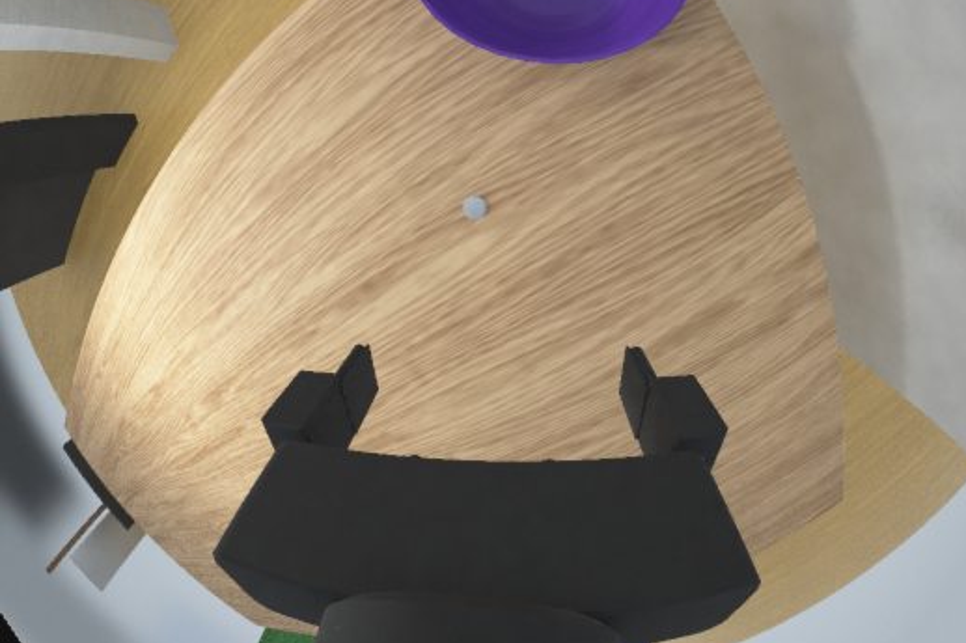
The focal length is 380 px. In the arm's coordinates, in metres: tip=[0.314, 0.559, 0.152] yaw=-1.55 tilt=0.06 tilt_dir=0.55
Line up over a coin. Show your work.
Coin: pixel (474, 207)
Where the gripper would land: (514, 266)
Error right in the image ≈ -0.030 m
Error up in the image ≈ 0.047 m
Image right, in the arm's axes = (cos(yaw), sin(yaw)) = (cos(-1.55), sin(-1.55)) = (0.021, -1.000)
Image up, in the arm's axes = (-sin(yaw), cos(yaw)) = (1.000, 0.021)
Move = error right * image right + error up * image up = -0.030 * (0.021, -1.000) + 0.047 * (1.000, 0.021) = (0.046, 0.031) m
New position = tip + move = (0.314, 0.559) + (0.046, 0.031) = (0.360, 0.590) m
Distance to move = sqrt(0.046^2 + 0.031^2) = 0.055 m
Lined up before the move (within 0.02 m)? 0.055 >= 0.02, so no
